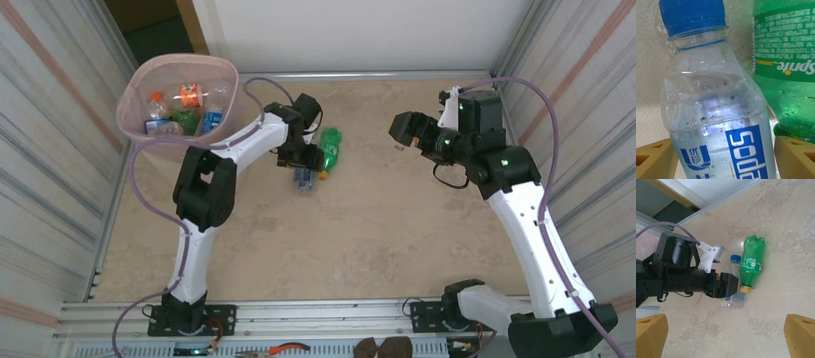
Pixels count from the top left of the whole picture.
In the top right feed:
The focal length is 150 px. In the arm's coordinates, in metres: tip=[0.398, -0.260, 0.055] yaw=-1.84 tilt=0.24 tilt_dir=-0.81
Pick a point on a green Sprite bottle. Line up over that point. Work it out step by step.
Green Sprite bottle: at (797, 71)
Spot straight below the gripper: (725, 143)
Error right in the image ≈ 0.028 m
Error up in the image ≈ 0.048 m
Image right, in the arm's axes = (cos(yaw), sin(yaw)) = (cos(-1.84), sin(-1.84)) = (-0.266, -0.964)
Image up, in the arm's axes = (-sin(yaw), cos(yaw)) = (0.964, -0.266)
Move = error right · image right + error up · image up = 0.028 · (-0.266, -0.964) + 0.048 · (0.964, -0.266) = (0.039, -0.040) m
New position = tip + move = (0.398, -0.260) + (0.039, -0.040) = (0.437, -0.300) m
Distance to move = √(0.039² + (-0.040)²) = 0.056 m
Lined up before the move (within 0.02 m)? 0.056 ≥ 0.02, so no
